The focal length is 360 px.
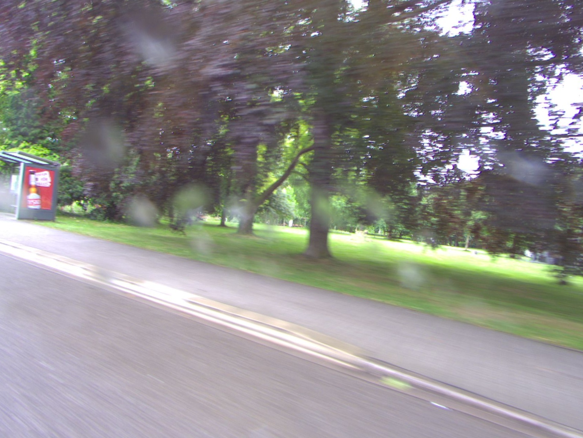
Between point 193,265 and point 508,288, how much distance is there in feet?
32.3

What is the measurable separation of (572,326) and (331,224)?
7.19 metres

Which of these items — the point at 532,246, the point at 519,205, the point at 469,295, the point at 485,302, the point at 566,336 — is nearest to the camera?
the point at 519,205

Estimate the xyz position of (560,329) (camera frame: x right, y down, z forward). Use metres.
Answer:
(4.89, 1.93, 6.61)

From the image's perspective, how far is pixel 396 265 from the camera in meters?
15.8

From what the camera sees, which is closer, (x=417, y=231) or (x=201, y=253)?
(x=201, y=253)

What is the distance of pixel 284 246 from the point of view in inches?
772

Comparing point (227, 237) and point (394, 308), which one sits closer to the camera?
point (394, 308)

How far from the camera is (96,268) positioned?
7354 millimetres

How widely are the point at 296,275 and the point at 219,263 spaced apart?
2.22 m

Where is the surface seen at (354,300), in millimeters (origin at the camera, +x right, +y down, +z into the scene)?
(1239, 1540, 7069)

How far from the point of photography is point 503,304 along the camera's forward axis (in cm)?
819

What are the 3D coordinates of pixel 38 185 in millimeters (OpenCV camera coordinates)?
(-11153, -1405, 15590)

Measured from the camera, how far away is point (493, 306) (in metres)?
7.89

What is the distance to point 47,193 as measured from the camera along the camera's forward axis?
15926 millimetres

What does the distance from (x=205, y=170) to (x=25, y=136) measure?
14698mm

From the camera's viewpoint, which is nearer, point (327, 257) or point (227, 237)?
point (327, 257)

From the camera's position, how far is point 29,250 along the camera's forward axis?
8445 mm

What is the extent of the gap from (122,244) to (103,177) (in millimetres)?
2229

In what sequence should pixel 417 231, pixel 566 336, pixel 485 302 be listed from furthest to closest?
pixel 417 231
pixel 485 302
pixel 566 336

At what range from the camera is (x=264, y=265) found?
10124mm

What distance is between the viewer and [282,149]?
24.5 ft

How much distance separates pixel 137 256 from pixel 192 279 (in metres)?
2.93
